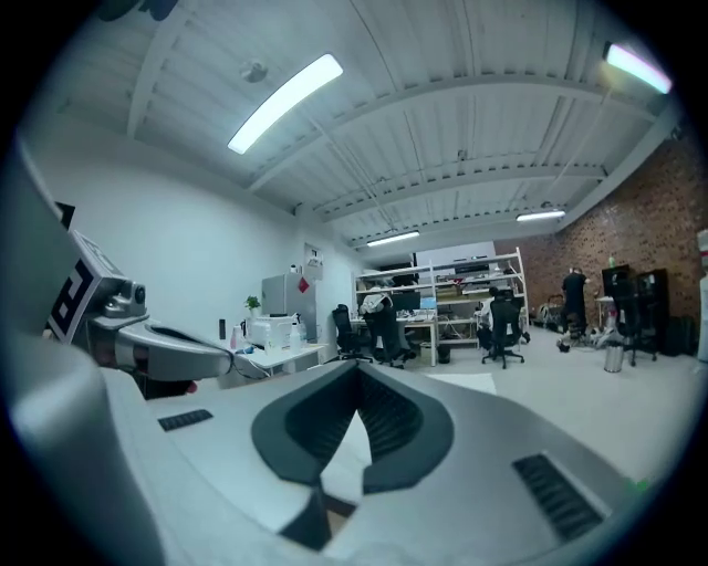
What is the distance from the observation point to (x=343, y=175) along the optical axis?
2.105 m

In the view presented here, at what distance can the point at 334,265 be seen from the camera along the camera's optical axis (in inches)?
131.45

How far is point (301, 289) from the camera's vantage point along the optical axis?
200.0 cm

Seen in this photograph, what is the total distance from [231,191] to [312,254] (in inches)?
60.92

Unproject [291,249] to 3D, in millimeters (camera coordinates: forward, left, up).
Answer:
(2573, 1079, 554)

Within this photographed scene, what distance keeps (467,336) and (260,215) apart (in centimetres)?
439.0

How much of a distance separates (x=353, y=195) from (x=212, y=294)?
8.028 ft

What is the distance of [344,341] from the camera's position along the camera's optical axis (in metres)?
2.813

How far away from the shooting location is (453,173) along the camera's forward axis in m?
1.976

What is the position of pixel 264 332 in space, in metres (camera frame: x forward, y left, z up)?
(1.093, 0.676, -0.360)

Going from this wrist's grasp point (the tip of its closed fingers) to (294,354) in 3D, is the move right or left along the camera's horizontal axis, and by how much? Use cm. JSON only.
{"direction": "left", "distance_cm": 44.2}

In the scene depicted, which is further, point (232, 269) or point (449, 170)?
point (449, 170)

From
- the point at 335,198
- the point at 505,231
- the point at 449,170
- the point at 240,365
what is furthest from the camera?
the point at 505,231

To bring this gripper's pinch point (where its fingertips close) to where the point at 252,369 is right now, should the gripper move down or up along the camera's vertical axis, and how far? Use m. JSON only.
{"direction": "down", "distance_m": 0.980}

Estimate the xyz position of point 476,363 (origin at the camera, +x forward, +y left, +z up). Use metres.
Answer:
(2.152, -1.887, -1.275)

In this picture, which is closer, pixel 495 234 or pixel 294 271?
pixel 294 271

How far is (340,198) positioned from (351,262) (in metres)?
1.992

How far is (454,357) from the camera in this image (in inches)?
101.69

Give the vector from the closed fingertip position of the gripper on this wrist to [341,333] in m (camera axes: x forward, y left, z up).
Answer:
(2.798, 0.285, -0.854)

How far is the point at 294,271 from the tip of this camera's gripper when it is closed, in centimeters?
210.6

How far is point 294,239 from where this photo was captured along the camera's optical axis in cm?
265.0

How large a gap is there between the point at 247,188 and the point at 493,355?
4461mm

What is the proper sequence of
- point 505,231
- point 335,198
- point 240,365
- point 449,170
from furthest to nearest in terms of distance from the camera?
point 505,231
point 335,198
point 449,170
point 240,365

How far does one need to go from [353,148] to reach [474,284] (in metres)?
3.416

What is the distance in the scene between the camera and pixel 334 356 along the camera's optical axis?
2.922 metres

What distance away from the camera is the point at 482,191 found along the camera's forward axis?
2303 millimetres

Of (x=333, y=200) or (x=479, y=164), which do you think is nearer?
(x=479, y=164)
